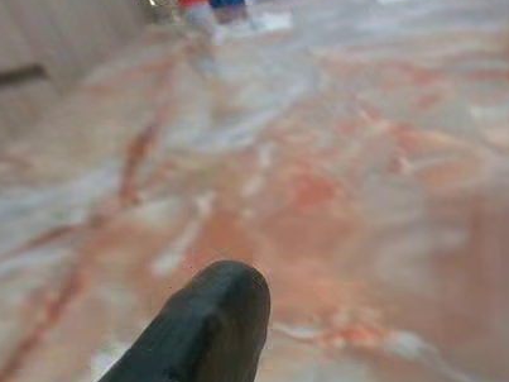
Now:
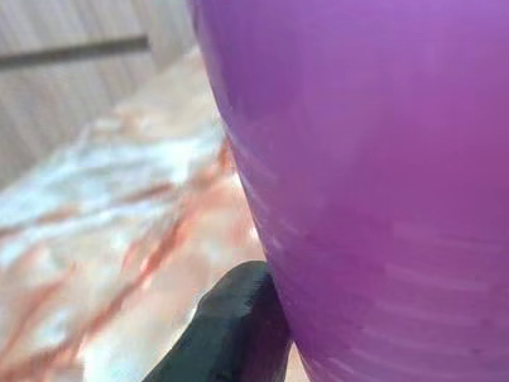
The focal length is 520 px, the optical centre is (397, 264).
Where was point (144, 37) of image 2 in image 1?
[37, 65]
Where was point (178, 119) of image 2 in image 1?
[76, 155]
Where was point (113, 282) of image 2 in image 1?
[10, 340]
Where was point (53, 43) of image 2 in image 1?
out of view
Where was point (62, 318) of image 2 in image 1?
out of view
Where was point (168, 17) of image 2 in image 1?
[63, 42]
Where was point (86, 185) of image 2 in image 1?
out of view
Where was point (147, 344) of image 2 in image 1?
out of view
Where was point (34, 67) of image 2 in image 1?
out of view
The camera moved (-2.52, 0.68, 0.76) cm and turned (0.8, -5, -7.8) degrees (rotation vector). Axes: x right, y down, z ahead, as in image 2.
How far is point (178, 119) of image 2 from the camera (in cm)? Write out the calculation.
In image 1: (76, 155)
Lens distortion: small
With the camera's turn undone = (76, 155) rotated by (-0.8, 5, 7.8) degrees = (152, 130)
Shift in x = 152 - 178 = -26 px
Pixels from centre = 152 - 397 = -245 px
Depth = (focal length * move right - pixels from centre * move ahead) / shift = (520 * (-2.52) - (-245) * 0.76) / (-26) = (-1310.4 - (-186.2)) / (-26) = -1124.2 / (-26) = 43.2 cm
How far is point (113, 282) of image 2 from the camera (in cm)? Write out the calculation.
In image 1: (10, 340)
Lens distortion: small
With the camera's turn undone = (10, 340) rotated by (-0.8, 5, 7.8) degrees = (69, 295)
Shift in x = 69 - 113 = -44 px
Pixels from centre = 69 - 397 = -328 px
Depth = (focal length * move right - pixels from centre * move ahead) / shift = (520 * (-2.52) - (-328) * 0.76) / (-44) = (-1310.4 - (-249.28)) / (-44) = -1061.12 / (-44) = 24.1 cm
